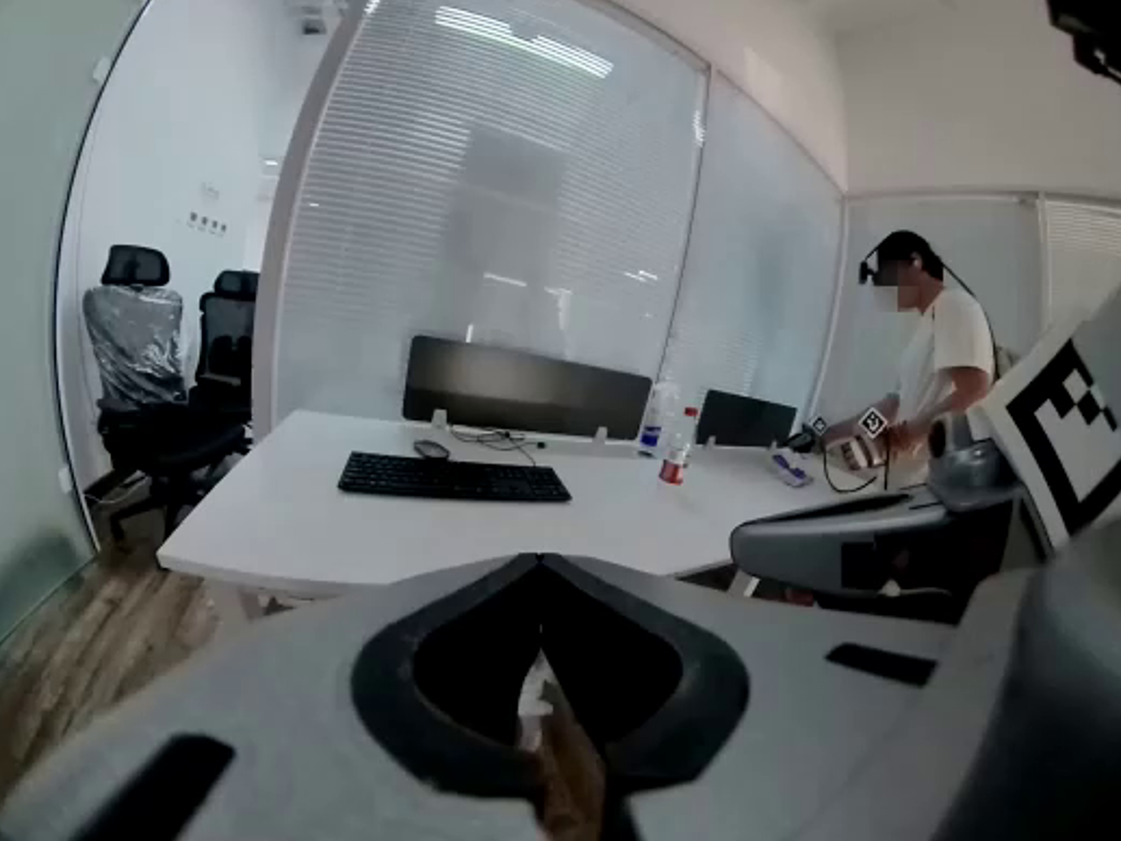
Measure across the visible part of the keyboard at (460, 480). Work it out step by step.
Physical size ≈ 43.5 cm
Edge pixels: (344, 471), (564, 488)
Apparent size = √((564 - 344)² + (488 - 471)²) = 221 px
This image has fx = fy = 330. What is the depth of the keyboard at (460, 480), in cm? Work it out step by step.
Distance = focal length · physical size / apparent size = 330 · 43.5 / 221 = 65.0 cm
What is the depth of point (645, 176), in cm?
96.5
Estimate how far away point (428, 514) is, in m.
0.514
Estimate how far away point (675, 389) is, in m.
1.146
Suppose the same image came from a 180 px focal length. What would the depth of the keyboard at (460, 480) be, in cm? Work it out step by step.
Distance = focal length · physical size / apparent size = 180 · 43.5 / 221 = 35.4 cm
